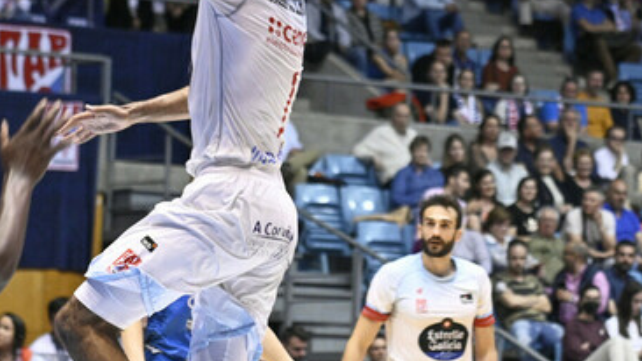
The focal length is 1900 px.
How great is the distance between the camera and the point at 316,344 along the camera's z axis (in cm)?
1685

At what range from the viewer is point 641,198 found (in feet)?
66.6

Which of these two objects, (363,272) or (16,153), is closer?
(16,153)

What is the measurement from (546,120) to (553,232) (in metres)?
2.87

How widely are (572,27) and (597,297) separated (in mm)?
7070

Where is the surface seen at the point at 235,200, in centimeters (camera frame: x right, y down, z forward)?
(-31, 7, 687)

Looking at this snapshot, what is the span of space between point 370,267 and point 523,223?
1.74 meters

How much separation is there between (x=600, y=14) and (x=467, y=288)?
12.7 metres

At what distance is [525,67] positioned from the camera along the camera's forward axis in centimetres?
2314

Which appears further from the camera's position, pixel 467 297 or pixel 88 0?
pixel 88 0

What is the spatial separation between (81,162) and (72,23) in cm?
269

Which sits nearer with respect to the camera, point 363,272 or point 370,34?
point 363,272

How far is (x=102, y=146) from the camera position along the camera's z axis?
16554mm

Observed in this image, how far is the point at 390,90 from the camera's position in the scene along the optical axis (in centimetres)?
2008

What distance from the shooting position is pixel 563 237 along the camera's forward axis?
59.8ft

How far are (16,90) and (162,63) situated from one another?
2.52 metres

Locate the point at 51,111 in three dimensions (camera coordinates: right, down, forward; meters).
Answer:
(-0.69, -0.18, 4.85)

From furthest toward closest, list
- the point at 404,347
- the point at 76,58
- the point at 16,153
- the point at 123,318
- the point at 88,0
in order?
the point at 88,0 > the point at 76,58 > the point at 404,347 > the point at 123,318 > the point at 16,153

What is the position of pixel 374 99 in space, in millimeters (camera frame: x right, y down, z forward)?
(552, -843, 19622)

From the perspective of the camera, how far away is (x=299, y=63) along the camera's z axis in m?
7.18

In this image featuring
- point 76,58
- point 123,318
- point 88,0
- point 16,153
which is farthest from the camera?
point 88,0

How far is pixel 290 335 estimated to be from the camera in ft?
50.0

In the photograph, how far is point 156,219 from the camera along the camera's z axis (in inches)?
268
